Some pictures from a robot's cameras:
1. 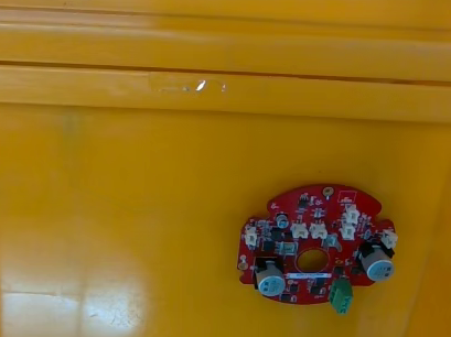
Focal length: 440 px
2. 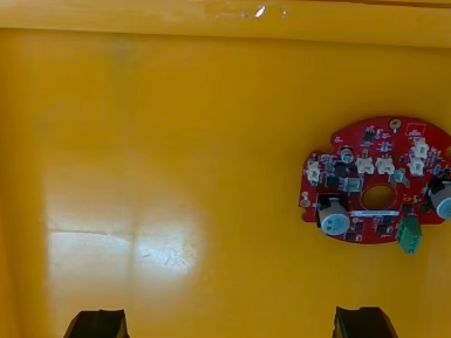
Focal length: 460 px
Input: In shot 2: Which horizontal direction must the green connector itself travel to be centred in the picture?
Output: left
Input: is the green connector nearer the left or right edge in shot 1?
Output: right
